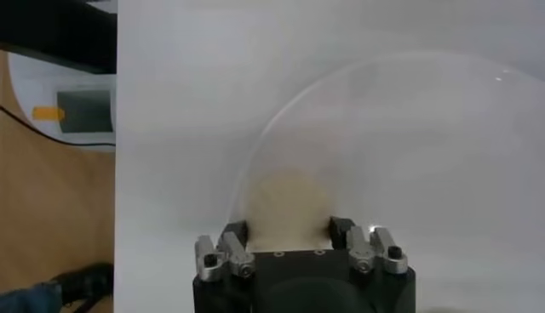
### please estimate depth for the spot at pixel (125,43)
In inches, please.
Approximately 10.2 in

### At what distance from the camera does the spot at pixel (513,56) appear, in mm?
Approximately 246 mm

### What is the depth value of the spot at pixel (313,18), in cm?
Approximately 25.3 cm

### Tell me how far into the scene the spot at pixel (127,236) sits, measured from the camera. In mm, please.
Approximately 253 mm

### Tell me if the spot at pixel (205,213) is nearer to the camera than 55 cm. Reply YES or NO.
YES

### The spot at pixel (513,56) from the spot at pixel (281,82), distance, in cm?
Approximately 20.7 cm

